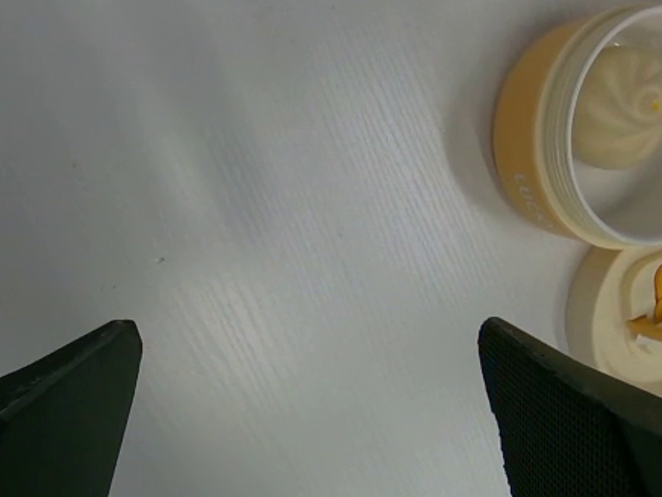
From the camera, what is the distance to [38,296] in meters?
0.249

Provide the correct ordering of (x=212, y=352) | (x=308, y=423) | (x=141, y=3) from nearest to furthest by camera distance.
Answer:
1. (x=141, y=3)
2. (x=212, y=352)
3. (x=308, y=423)

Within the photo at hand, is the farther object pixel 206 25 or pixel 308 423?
pixel 308 423

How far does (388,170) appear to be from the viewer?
295mm

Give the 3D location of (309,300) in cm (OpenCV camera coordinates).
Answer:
(-1.1, 2.6, 29.2)

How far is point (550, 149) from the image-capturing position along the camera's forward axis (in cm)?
27.5

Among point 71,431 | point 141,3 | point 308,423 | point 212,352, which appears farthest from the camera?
point 308,423

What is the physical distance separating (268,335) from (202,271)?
0.151 ft

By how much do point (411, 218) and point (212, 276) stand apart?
10.4cm

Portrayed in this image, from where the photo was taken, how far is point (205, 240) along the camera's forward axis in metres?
0.270

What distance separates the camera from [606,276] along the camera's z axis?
0.334m

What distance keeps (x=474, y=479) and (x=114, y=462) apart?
0.268m

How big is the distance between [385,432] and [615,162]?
0.181 metres

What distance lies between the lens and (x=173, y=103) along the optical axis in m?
0.255

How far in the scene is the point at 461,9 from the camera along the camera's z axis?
295 millimetres

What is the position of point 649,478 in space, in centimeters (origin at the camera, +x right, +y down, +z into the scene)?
(4.1, 2.9, 7.6)

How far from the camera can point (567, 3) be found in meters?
0.315

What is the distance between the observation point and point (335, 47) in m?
0.276

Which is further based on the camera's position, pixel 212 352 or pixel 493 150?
pixel 493 150

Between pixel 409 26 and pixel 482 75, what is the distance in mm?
47

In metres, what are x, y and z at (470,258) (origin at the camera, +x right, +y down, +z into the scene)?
(0.074, 0.005, 0.320)

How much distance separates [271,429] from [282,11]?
200mm

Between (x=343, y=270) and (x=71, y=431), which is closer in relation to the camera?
(x=71, y=431)
